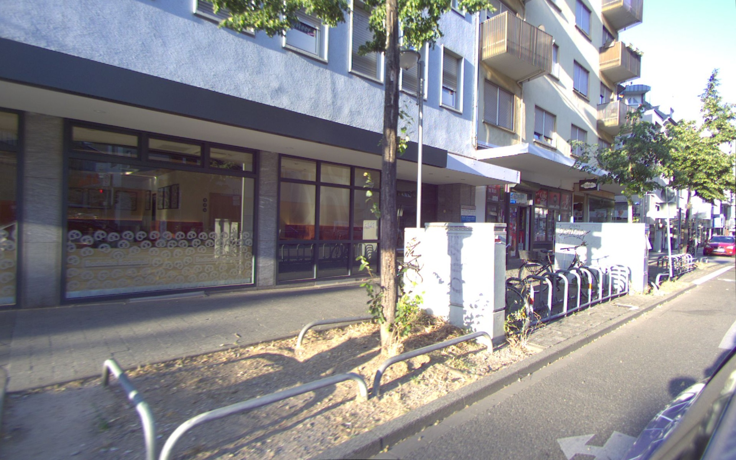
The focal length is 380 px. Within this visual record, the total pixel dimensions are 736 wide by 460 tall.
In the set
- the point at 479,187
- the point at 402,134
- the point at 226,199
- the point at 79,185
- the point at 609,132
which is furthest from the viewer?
the point at 609,132

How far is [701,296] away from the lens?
8.89m

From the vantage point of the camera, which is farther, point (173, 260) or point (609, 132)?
point (609, 132)

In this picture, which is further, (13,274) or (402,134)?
(13,274)

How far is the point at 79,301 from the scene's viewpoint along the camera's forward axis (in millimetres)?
5799

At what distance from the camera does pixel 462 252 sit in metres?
5.18

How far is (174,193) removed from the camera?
1164cm

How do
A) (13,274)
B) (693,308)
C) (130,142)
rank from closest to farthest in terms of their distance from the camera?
(13,274) → (693,308) → (130,142)

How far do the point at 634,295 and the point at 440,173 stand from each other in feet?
17.7

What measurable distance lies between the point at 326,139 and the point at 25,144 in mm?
4351

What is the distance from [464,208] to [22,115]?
1083 centimetres

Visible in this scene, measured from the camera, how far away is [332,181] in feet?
29.4

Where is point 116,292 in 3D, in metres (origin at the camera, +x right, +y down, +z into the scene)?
(-4.02, 1.05, 6.20)

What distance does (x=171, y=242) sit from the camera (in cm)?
676

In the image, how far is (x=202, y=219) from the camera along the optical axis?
11737 millimetres

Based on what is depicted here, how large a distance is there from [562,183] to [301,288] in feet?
47.9

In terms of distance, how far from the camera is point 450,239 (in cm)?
531

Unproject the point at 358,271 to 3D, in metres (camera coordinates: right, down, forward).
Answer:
(-0.12, 1.13, 9.64)

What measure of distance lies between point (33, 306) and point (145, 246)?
164 cm

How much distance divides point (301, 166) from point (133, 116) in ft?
22.6

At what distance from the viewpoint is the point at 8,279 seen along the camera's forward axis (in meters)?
5.37

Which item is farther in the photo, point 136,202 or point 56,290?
point 136,202

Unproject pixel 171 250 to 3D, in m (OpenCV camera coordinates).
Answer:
(-3.41, 0.43, 6.77)
